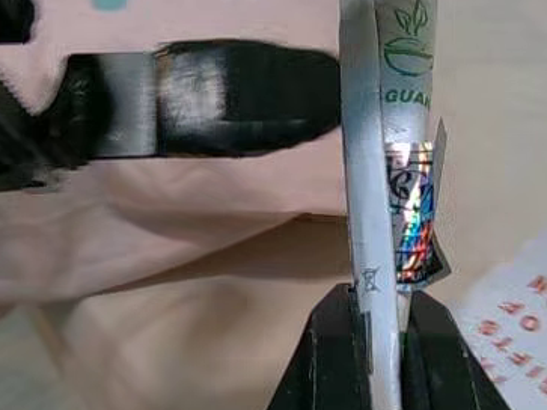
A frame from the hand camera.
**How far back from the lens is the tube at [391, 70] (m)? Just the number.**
0.106

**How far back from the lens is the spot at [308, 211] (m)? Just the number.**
0.296

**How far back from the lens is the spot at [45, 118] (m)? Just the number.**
0.133

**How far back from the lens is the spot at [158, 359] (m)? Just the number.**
0.330

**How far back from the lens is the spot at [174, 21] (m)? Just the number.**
0.329

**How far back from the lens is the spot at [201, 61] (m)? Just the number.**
0.135

